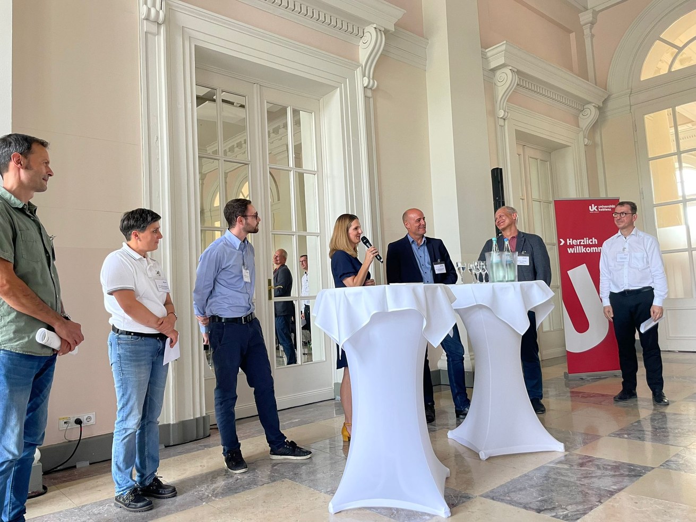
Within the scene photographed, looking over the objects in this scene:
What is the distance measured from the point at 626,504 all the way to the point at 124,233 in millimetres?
2470

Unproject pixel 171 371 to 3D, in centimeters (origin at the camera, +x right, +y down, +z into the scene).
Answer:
(-116, 72, 340)

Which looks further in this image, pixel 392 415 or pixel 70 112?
pixel 70 112

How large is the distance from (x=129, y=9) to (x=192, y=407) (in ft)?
8.88

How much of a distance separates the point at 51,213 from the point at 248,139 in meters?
1.74

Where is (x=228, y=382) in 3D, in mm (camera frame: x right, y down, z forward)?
(-652, 664, 2836)

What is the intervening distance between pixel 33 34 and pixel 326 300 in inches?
96.1

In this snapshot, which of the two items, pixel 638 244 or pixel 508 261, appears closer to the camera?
pixel 508 261

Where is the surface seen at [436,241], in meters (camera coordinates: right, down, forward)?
(0.68, -0.15, 3.98)

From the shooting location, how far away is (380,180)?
16.4 feet

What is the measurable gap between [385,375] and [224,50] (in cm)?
291

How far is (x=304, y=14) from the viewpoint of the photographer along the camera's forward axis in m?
4.45

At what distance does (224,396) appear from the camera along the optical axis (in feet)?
9.29

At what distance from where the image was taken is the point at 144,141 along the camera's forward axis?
3.42 metres

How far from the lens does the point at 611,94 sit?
24.9 ft

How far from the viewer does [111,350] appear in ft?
7.66

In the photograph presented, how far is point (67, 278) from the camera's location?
3039 mm

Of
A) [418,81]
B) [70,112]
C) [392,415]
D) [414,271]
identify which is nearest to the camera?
[392,415]

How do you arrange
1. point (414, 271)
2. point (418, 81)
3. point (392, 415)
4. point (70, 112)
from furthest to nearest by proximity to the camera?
point (418, 81), point (414, 271), point (70, 112), point (392, 415)

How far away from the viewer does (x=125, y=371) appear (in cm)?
230

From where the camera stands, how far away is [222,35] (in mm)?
3906

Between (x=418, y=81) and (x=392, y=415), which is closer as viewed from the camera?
(x=392, y=415)

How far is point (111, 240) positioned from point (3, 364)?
153cm
